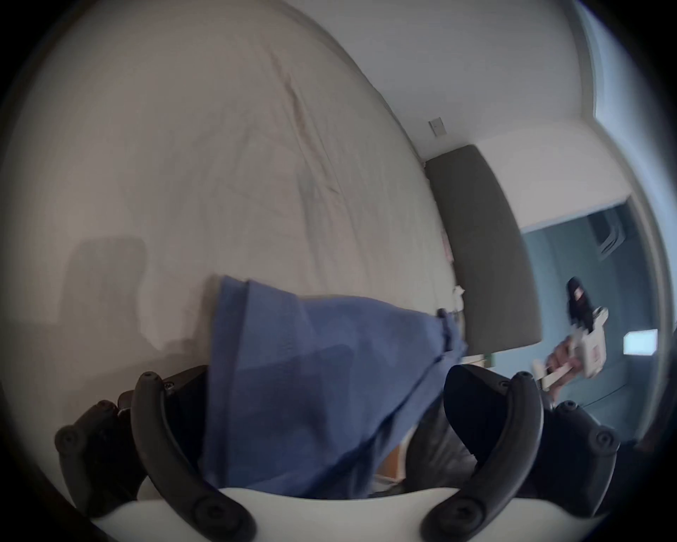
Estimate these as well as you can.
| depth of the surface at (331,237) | 16.5 cm |
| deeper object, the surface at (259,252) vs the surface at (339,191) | the surface at (339,191) |
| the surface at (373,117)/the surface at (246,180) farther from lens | the surface at (373,117) |
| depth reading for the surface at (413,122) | 111.1 cm |
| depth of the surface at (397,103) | 98.7 cm |
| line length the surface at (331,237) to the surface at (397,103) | 141.9 cm |
